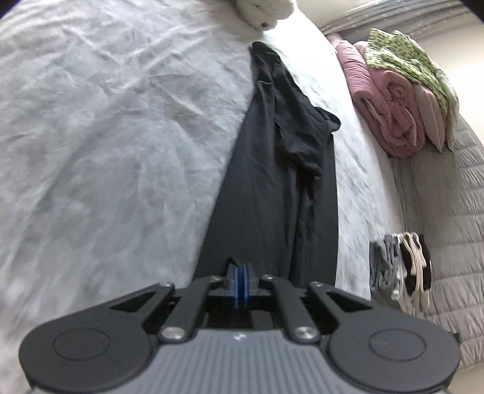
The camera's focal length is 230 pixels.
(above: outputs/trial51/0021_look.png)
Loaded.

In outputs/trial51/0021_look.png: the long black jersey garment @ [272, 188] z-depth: 9.9 inches
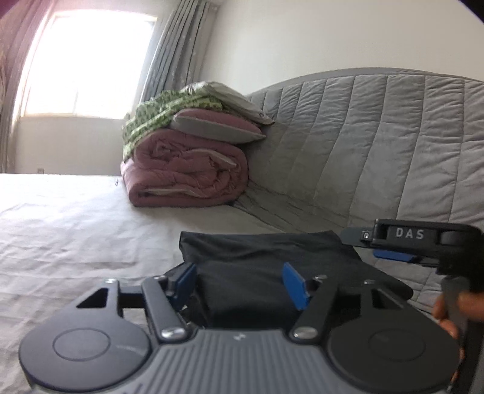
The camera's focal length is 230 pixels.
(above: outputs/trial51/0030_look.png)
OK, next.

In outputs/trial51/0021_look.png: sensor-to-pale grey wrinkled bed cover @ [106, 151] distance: 5.5 inches
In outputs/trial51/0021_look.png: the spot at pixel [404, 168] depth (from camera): 37.8 inches
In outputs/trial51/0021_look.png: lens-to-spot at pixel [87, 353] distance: 1.6 inches
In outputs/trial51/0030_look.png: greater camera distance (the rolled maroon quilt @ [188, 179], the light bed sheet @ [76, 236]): the rolled maroon quilt
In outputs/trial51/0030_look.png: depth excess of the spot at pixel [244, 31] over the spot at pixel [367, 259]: 38.2 inches
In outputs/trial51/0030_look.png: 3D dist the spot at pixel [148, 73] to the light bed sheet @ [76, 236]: 85.4 inches
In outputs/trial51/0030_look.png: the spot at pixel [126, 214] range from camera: 26.6 inches
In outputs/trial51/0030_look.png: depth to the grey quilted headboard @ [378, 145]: 21.4 inches
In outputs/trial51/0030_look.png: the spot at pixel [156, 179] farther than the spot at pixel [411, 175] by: 15.1 inches
